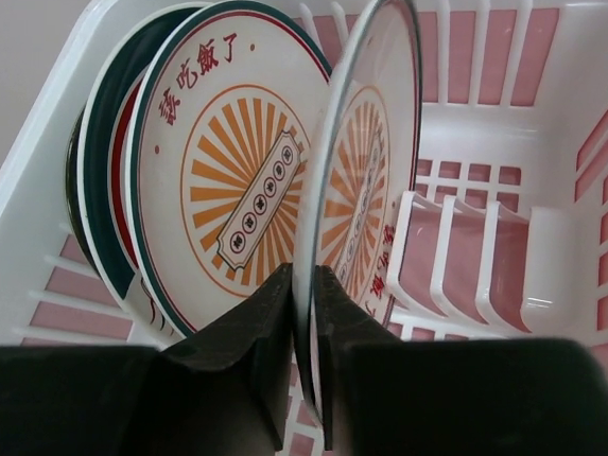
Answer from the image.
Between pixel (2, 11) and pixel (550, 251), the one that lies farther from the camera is pixel (2, 11).
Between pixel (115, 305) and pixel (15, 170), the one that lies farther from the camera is pixel (115, 305).
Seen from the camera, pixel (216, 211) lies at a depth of 20 cm.
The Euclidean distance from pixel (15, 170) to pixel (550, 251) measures 28 cm.
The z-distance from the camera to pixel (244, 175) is 21 cm.
